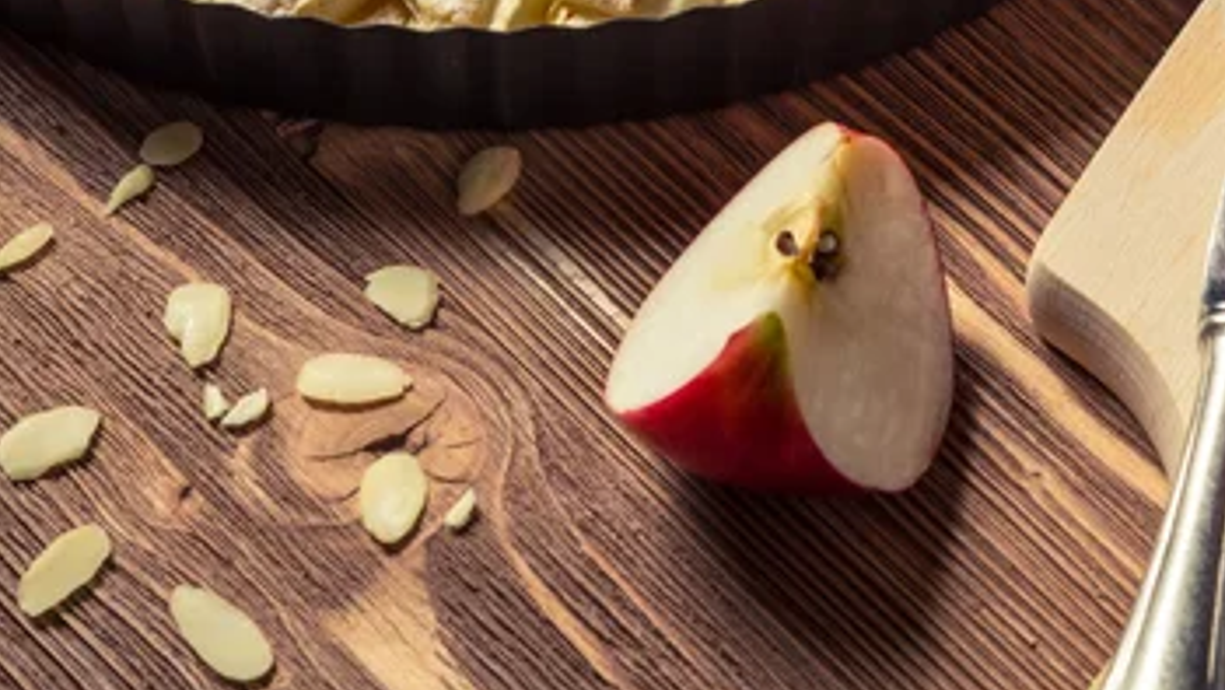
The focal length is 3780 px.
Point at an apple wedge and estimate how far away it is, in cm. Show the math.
Location: (799, 330)
Edges: (712, 478), (897, 155)
Span in the image = sqrt((897 - 712)**2 + (478 - 155)**2) = 372 px
True span ~ 5.8 cm
Depth = focal length * true span / span in the image = 3780 * 5.8 / 372 = 58.9 cm
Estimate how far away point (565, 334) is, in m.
0.614
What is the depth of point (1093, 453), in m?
0.609
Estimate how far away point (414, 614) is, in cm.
58.4
